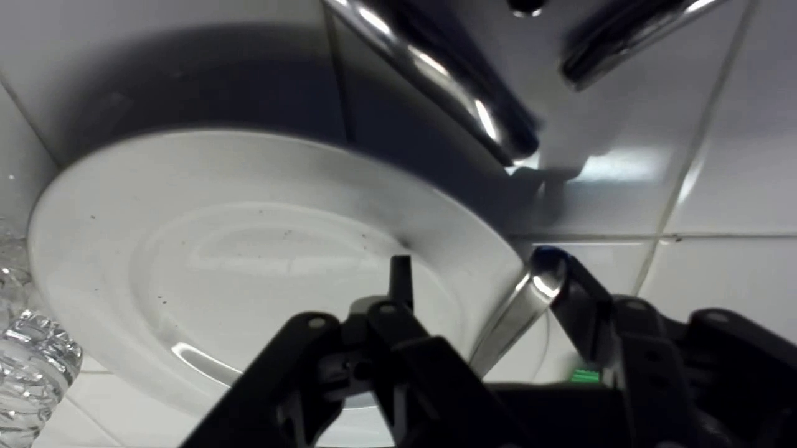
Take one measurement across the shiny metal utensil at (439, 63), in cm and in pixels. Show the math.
Physical size: about 1.8 cm
Endpoints: (418, 88), (461, 40)
Size in the image = sqrt((461 - 418)^2 + (88 - 40)^2) = 64 px
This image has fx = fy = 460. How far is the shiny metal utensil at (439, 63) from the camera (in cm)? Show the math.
Depth = focal length * physical size / size in the image = 460 * 1.8 / 64 = 12.9 cm
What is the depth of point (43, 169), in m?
0.175
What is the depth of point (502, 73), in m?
0.136
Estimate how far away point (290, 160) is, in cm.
13.9
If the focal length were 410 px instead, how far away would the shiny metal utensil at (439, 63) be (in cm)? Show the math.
Depth = focal length * physical size / size in the image = 410 * 1.8 / 64 = 11.5 cm
